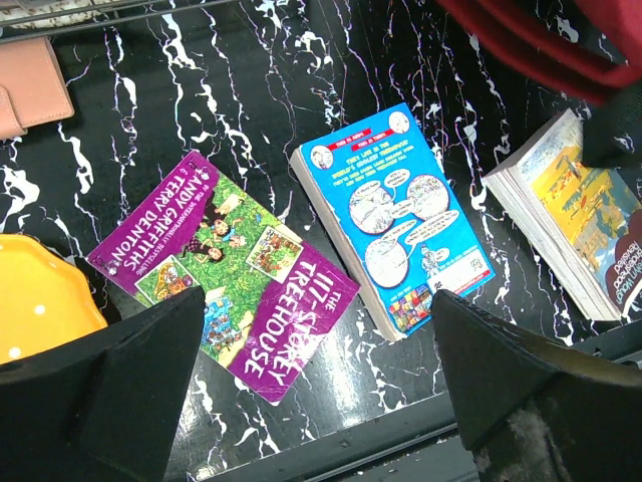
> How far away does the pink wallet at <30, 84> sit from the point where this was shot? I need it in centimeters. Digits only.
32.9
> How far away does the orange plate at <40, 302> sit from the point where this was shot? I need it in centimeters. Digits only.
32.2
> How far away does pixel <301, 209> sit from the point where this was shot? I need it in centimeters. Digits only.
38.2
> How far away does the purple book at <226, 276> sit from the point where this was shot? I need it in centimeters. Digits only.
33.7
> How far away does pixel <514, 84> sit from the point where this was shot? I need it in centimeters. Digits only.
44.2
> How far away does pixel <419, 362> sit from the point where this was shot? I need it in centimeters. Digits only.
39.2
